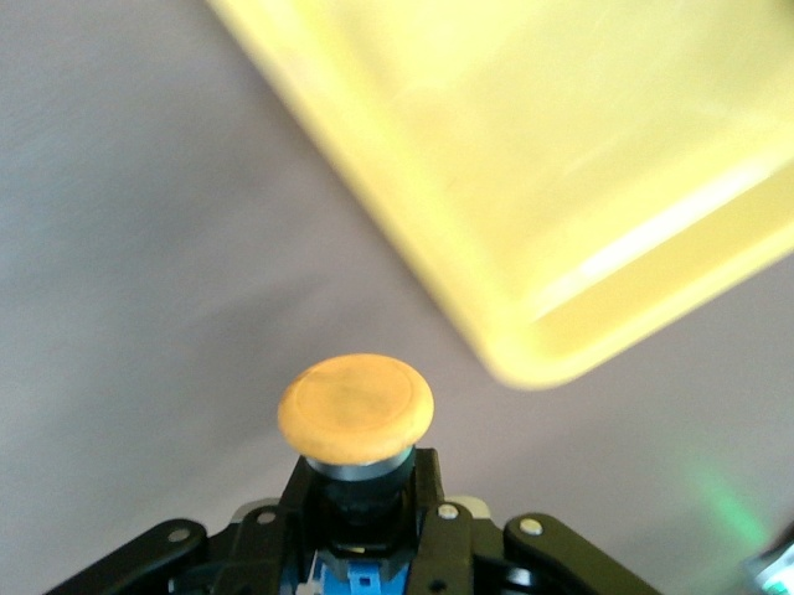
Before I do anything, I need to know how wide the yellow button located at 356,408 is. Give it in centimetres.

Measured across, the yellow button located at 356,408 comes to 3.8 centimeters.

Checking: how far is the yellow button located at 356,408 from my camera right now in centimetres?

The yellow button located at 356,408 has a depth from the camera of 11.7 centimeters.

What's the distance to the yellow tray located at 575,166 from the camera position in centimetres?

The photo places the yellow tray located at 575,166 at a depth of 21.5 centimeters.

